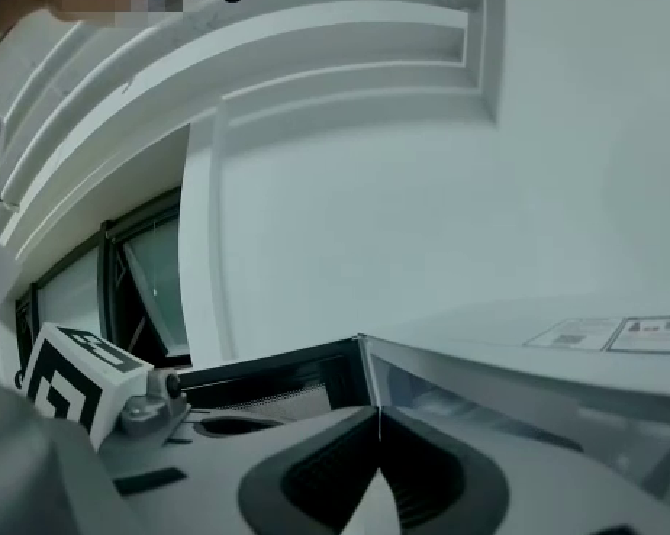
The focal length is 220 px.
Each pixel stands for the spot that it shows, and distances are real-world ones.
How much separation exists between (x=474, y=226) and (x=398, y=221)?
226 millimetres

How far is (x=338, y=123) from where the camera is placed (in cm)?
66.3

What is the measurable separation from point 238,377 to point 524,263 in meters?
0.748

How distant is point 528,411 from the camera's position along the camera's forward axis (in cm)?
6.0

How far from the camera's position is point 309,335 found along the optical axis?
0.544m

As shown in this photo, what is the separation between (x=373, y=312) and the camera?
536 mm

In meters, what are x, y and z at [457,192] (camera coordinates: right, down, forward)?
(0.347, -0.232, 0.570)

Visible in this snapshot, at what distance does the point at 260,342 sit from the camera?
556mm

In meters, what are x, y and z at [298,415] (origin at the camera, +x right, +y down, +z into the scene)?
(-0.064, 0.219, 0.289)

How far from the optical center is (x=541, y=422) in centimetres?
5.3

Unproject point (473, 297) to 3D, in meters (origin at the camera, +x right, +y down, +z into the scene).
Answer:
(0.370, 0.075, 0.509)

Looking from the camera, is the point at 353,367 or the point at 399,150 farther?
the point at 399,150

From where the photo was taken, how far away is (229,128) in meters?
0.717

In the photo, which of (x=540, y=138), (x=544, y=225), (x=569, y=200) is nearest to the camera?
(x=569, y=200)

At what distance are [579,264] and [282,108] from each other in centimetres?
104.8

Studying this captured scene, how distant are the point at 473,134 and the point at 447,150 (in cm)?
14.0

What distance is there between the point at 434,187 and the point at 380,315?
39.6 centimetres

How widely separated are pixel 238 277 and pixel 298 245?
0.186 m

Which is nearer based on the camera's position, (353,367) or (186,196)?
(353,367)

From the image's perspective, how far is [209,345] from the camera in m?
0.522

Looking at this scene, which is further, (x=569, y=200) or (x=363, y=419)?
(x=569, y=200)

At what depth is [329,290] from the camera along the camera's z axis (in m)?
0.560

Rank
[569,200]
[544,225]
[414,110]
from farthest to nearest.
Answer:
[414,110]
[544,225]
[569,200]
